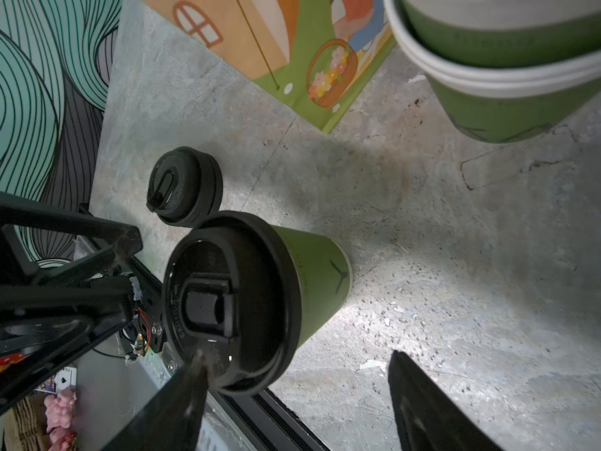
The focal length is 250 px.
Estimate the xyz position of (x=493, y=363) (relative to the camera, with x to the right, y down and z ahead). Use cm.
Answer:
(12.2, 8.2, 16.4)

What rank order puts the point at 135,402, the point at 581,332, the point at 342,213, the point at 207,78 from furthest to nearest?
the point at 135,402, the point at 207,78, the point at 342,213, the point at 581,332

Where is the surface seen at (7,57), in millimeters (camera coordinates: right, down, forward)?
(-480, -255, 398)

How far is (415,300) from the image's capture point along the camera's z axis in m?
0.189

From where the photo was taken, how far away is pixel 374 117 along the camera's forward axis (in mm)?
208

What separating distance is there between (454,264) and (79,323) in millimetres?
212

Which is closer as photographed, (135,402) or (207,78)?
(207,78)

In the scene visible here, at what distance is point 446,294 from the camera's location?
17.9cm

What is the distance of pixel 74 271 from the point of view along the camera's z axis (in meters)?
0.140

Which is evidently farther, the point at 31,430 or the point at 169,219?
the point at 31,430

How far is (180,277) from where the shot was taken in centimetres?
13.7

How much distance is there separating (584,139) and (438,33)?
140 mm

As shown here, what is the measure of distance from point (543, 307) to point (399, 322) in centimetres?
8.3

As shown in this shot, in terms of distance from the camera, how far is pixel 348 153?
0.220 metres

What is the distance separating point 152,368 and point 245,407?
7.18 inches

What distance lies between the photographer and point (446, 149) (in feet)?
0.595

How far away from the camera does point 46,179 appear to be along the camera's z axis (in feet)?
1.571
